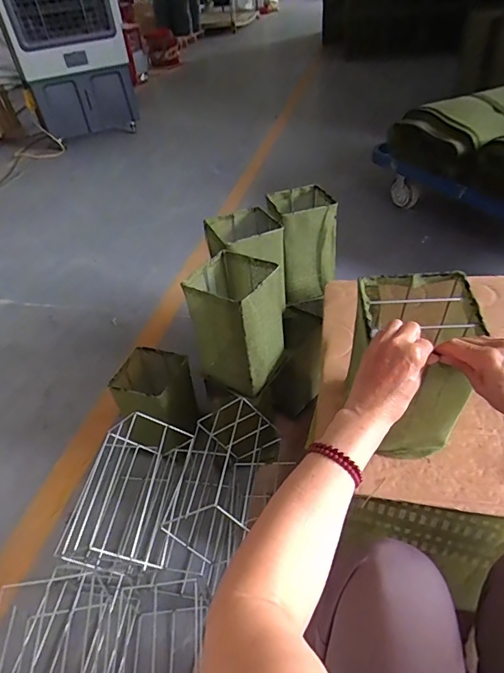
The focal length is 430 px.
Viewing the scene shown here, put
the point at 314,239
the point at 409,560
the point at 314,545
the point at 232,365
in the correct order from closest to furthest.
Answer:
the point at 314,545 < the point at 409,560 < the point at 232,365 < the point at 314,239

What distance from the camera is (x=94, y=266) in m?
1.91

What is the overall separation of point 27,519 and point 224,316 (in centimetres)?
75.2

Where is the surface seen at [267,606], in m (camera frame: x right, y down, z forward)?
(0.011, 0.195, 0.306)

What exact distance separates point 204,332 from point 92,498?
1.304ft

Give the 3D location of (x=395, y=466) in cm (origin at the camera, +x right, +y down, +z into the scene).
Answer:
(22.0, 20.0, 65.5)

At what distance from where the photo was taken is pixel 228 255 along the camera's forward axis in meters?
0.87

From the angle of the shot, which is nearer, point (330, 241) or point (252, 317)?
point (252, 317)

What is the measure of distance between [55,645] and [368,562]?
589 millimetres

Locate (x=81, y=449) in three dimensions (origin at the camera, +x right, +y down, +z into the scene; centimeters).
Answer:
(-49.7, 33.0, 124.1)

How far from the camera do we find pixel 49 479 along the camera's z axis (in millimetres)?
1134

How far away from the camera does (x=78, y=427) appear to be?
4.194ft

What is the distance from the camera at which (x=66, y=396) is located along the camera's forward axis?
1315 mm

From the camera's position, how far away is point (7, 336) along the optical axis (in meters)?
1.52

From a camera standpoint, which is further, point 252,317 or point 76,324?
point 76,324

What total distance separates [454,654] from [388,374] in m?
0.26

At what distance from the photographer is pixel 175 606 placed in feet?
2.72

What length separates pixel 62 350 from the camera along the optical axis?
1.40m

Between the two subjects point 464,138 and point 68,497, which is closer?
point 68,497

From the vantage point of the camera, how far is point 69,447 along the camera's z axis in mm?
1221

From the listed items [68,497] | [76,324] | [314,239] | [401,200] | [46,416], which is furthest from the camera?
[401,200]

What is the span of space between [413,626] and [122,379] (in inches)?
29.75

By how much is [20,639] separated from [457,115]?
6.393 ft
